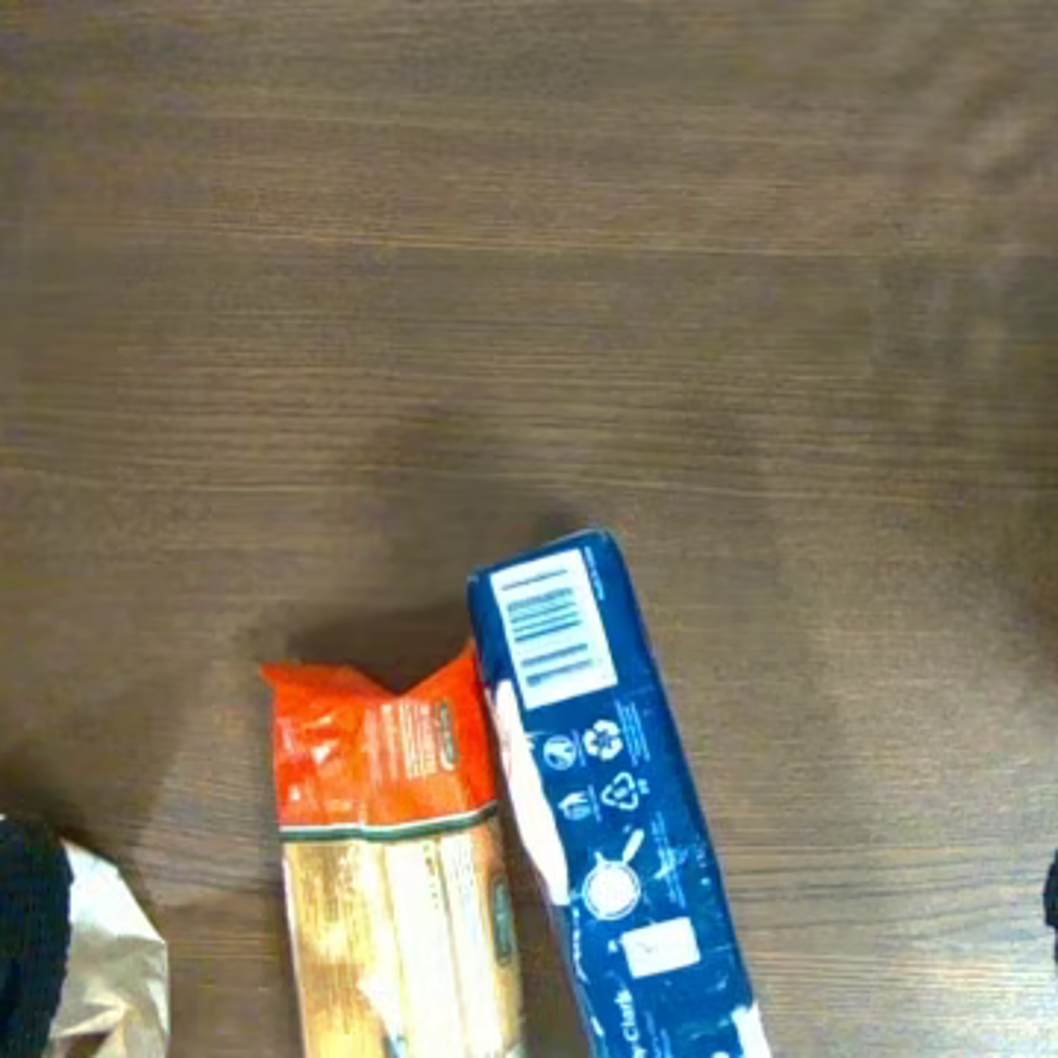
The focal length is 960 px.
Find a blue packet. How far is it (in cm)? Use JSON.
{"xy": [603, 803], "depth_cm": 30.1}
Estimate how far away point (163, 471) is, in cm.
39.8
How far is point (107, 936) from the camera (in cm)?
36.1
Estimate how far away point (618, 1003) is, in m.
0.29
